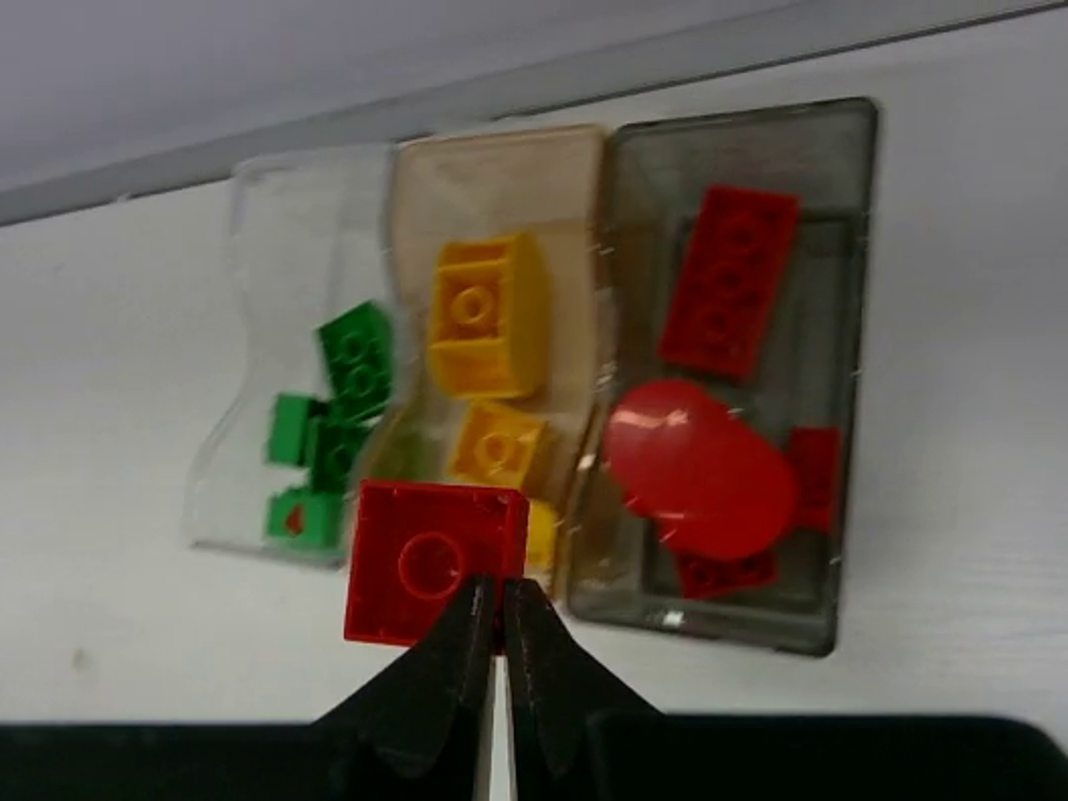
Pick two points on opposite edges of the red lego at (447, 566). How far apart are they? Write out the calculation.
Real size ~ 3.4 cm
Edge pixels: (352, 560), (522, 571)
Size in pixels = sqrt((522 - 352)**2 + (571 - 560)**2) = 170 px
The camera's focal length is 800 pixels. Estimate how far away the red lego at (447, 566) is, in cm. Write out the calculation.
Depth = focal length * real size / size in pixels = 800 * 3.4 / 170 = 16.0 cm
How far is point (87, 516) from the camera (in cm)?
43.6
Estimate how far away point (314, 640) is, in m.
0.365
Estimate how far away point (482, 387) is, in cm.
30.5
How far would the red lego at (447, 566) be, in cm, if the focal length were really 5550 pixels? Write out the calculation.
Depth = focal length * real size / size in pixels = 5550 * 3.4 / 170 = 111.0 cm
